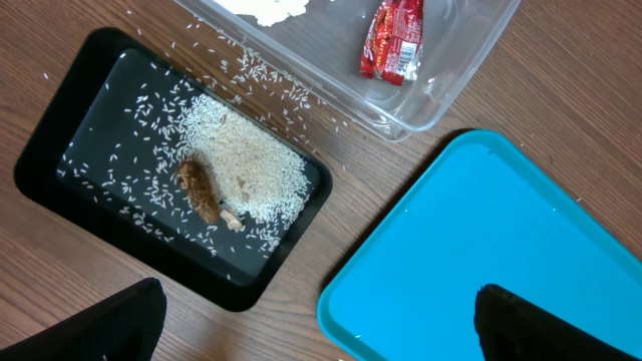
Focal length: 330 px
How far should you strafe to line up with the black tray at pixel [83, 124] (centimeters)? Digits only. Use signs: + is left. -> 25.2
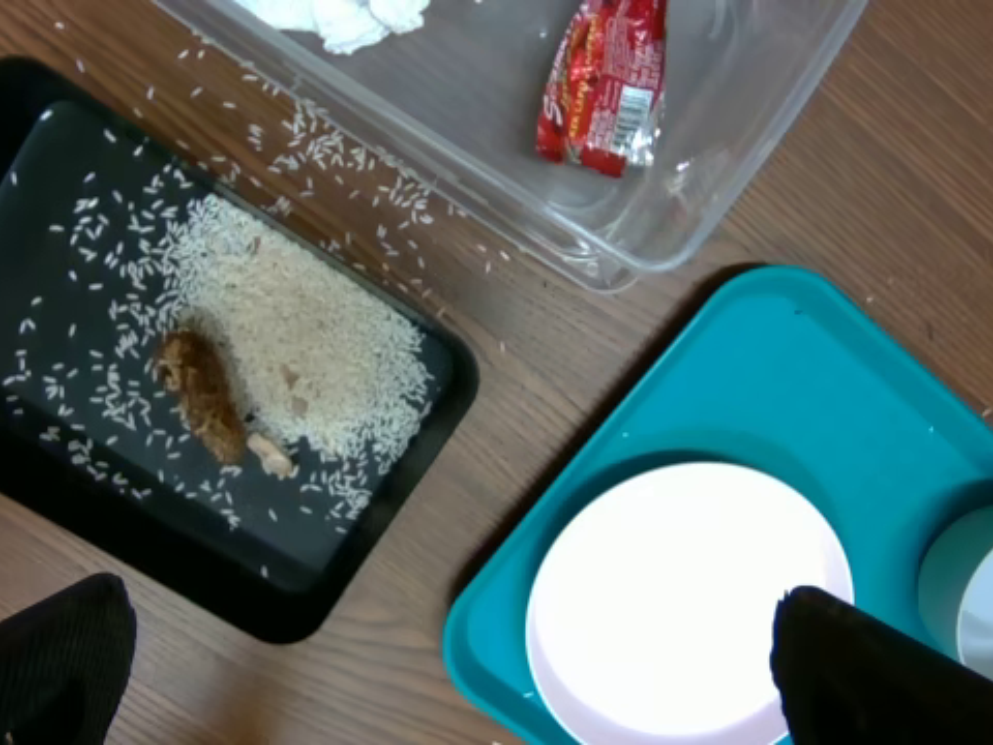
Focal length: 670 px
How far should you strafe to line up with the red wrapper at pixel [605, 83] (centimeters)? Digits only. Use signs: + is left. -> -7.0
